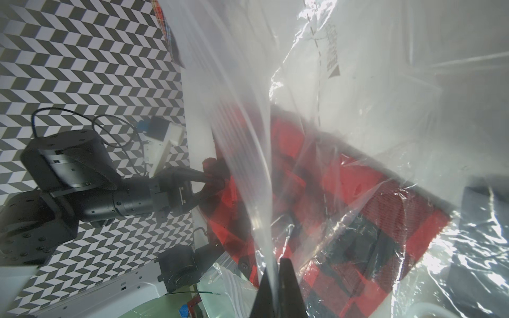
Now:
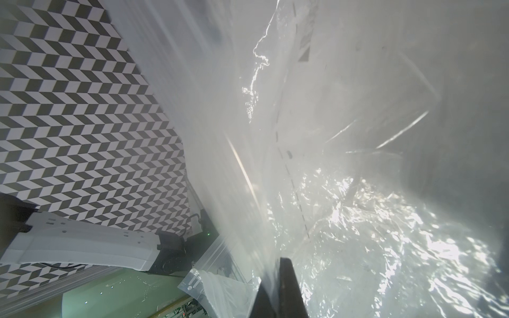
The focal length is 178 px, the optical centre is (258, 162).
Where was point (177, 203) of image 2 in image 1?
[181, 219]
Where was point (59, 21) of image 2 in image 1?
[85, 55]
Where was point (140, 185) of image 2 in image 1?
hidden
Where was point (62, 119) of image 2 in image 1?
hidden
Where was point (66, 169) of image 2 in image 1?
hidden
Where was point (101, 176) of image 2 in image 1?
hidden
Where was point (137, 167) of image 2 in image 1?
hidden
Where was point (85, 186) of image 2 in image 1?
hidden
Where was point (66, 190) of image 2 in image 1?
hidden
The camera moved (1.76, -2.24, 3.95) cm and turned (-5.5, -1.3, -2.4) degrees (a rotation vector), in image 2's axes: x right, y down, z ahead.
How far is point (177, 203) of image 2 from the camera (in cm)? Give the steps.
Same point in image 1: (181, 219)
Lens distortion: small
With the camera's turn undone = (181, 219) rotated by (5.5, 1.3, 2.4) degrees = (186, 197)
Disparity in x = 186 - 177 = 9 px, too small to triangulate
Estimated depth: about 73.5 cm
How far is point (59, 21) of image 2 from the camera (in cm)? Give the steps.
Same point in image 1: (85, 55)
Lens distortion: small, but non-square pixels can throw off triangulation
Estimated depth: about 36.1 cm
